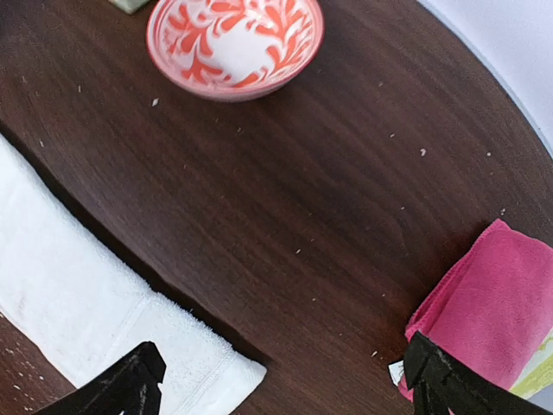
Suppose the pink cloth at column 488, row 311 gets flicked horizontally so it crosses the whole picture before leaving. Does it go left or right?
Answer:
left
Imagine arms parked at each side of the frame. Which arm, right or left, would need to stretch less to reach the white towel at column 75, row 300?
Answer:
left
